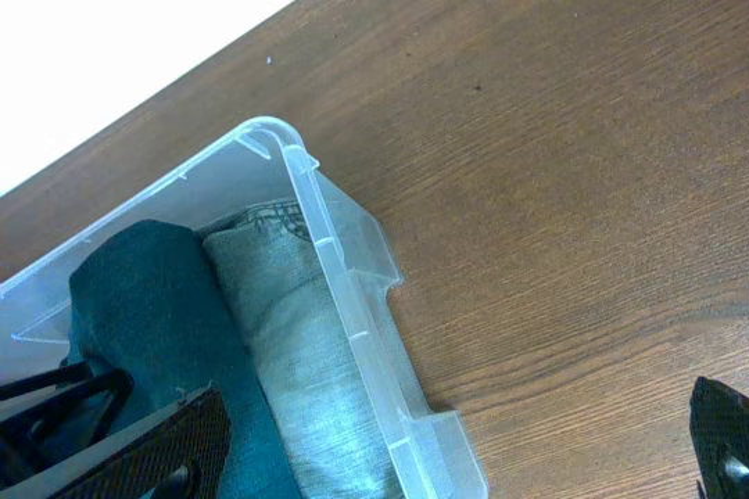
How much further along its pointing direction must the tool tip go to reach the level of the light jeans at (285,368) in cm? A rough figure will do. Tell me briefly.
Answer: About 15 cm along the axis.
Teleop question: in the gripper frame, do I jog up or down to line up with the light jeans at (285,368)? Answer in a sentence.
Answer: Move down.
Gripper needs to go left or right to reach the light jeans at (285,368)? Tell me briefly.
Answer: Left.
